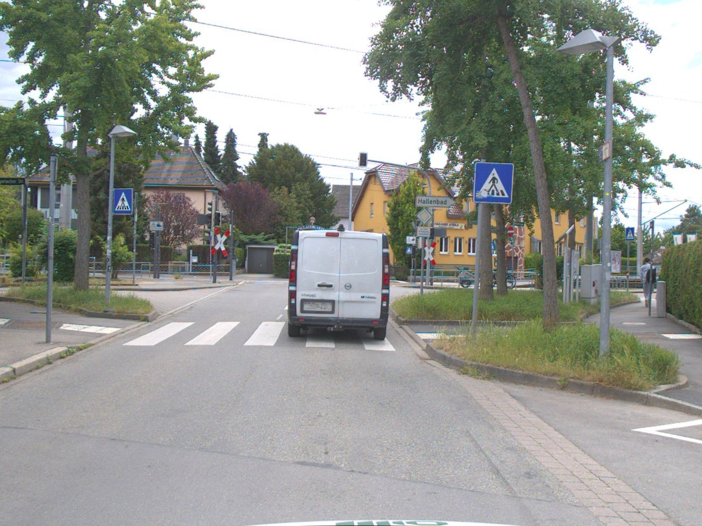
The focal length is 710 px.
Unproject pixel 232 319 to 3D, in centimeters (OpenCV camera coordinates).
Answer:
(-275, 125, 1653)

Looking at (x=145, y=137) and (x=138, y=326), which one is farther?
(x=145, y=137)

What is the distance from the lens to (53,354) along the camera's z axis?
33.0ft

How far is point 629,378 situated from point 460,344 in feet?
11.2

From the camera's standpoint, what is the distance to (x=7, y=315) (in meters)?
15.0

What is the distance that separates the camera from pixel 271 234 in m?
62.8

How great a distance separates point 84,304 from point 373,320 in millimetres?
8312

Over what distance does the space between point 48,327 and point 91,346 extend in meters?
2.34

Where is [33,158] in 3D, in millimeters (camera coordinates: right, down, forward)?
(-8200, -2575, 18313)

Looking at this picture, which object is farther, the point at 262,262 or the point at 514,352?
the point at 262,262

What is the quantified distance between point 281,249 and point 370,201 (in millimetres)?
13126

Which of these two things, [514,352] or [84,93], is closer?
[514,352]

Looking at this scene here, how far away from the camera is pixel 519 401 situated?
7873 mm

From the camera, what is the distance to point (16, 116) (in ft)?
56.4

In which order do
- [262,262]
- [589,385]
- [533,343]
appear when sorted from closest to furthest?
[589,385]
[533,343]
[262,262]

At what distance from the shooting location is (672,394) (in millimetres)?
7871

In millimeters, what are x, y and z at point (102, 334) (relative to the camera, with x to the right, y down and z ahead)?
(-4553, 1254, 13008)

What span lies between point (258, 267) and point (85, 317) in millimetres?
46799

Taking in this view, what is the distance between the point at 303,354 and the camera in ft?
35.7

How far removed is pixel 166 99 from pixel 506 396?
16.2m

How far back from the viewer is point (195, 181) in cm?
6645

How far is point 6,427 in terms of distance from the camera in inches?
251

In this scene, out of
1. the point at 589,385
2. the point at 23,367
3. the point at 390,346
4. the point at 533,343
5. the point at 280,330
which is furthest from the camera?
the point at 280,330
